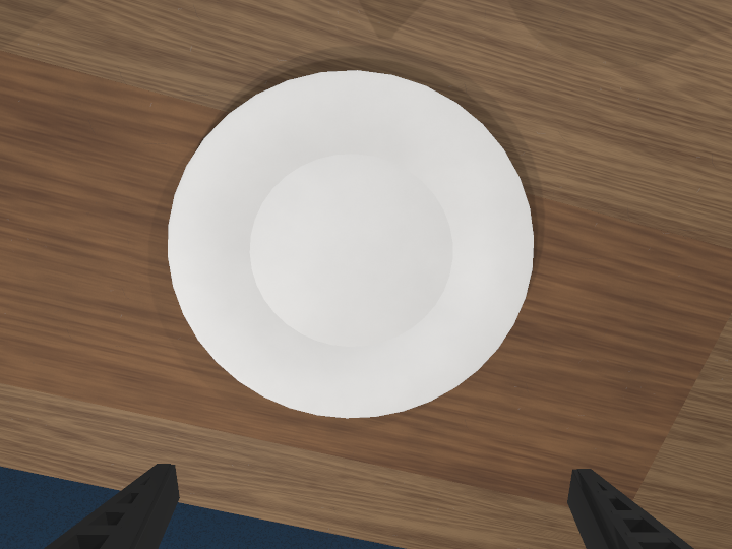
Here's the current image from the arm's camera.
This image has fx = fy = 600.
**How far away does the plate located at (350, 244) sit from the point where this was shot?
A) 28 cm
B) 41 cm
C) 13 cm
D) 19 cm**
B

**In this picture, how far from the camera is the surface at (289, 542)?
A) 133 cm
B) 345 cm
C) 214 cm
D) 83 cm**
D

**What's the distance to the surface at (392, 360) from the camera position?
A) 27 cm
B) 16 cm
C) 44 cm
D) 10 cm**
C

**The surface at (727, 429) is how far from the camera?
A) 47 cm
B) 24 cm**
A

**Which is further off, the surface at (98, 203) or the surface at (50, 516)?
A) the surface at (50, 516)
B) the surface at (98, 203)**
A

**camera to the surface at (73, 65) distance pls
A) 26 cm
B) 37 cm**
B

**What's the camera's distance to the surface at (419, 348)?
A) 21 cm
B) 43 cm**
B

